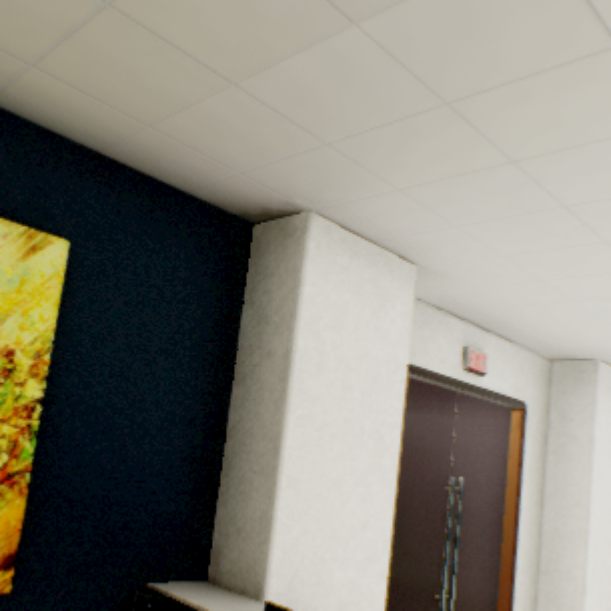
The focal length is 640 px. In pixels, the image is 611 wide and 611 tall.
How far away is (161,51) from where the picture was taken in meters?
2.07

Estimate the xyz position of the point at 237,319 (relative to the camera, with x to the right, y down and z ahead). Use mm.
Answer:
(-378, 85, 3392)

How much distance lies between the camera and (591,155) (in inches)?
100.0

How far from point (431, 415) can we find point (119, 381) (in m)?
2.83

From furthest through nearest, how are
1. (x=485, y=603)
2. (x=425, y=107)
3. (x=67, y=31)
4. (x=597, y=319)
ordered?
(x=485, y=603) > (x=597, y=319) > (x=425, y=107) > (x=67, y=31)

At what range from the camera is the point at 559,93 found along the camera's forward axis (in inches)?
85.5

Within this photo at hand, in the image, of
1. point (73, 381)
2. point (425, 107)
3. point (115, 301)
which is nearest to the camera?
point (425, 107)

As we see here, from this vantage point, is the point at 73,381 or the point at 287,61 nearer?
the point at 287,61

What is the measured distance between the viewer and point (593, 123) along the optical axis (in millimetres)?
2328

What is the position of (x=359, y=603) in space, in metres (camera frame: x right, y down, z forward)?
(0.27, 1.60, 3.37)

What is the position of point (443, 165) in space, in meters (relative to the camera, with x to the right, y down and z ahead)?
(0.52, -0.54, 2.70)

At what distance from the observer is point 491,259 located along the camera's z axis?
12.3ft

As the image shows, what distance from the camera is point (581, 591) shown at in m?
5.73

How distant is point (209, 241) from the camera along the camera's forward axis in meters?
3.29

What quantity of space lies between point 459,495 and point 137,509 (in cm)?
303

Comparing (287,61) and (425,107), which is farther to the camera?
(425,107)

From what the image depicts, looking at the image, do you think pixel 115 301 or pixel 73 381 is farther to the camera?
pixel 115 301

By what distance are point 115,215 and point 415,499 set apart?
122 inches

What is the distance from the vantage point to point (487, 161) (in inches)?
104

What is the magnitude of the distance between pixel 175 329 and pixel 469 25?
1.82 m

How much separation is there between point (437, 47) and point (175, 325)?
1.70 metres

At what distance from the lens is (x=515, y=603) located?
18.5 ft

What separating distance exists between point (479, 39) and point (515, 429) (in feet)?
15.0
